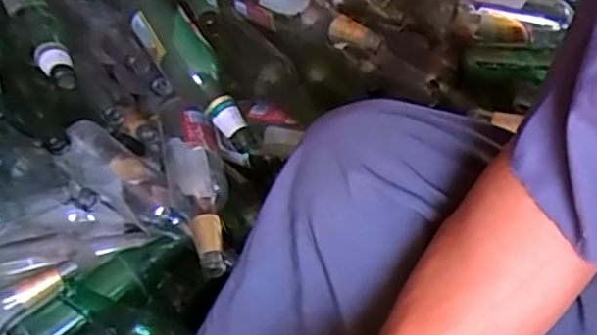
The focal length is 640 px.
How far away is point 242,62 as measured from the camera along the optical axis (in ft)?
2.591

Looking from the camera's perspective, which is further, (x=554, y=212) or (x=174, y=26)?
(x=174, y=26)

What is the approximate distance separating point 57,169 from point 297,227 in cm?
52.3

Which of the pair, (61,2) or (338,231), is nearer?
(338,231)

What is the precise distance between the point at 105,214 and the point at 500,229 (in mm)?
660

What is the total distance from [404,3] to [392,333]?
27.34 inches

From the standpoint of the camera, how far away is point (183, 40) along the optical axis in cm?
81.8

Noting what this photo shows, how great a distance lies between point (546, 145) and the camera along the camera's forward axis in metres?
0.303

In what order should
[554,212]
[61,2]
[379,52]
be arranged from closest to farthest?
[554,212]
[379,52]
[61,2]

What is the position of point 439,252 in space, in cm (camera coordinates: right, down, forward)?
(7.6, 4.5, 33.0)

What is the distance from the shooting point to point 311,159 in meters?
0.389

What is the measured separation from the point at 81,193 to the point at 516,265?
0.603m

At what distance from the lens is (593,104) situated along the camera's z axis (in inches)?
9.99

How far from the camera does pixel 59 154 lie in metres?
0.789

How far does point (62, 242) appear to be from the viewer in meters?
0.843

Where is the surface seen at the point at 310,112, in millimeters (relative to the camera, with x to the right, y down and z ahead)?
(18, -68, 790)

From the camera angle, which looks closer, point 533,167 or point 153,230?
point 533,167

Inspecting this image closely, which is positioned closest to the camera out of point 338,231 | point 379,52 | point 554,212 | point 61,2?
point 554,212

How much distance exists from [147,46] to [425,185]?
1.751 ft

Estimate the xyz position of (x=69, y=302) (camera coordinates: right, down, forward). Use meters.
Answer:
(-0.257, 0.154, 0.764)

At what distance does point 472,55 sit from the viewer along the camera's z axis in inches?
32.44

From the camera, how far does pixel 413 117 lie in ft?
1.284

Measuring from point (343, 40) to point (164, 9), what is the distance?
22.4cm
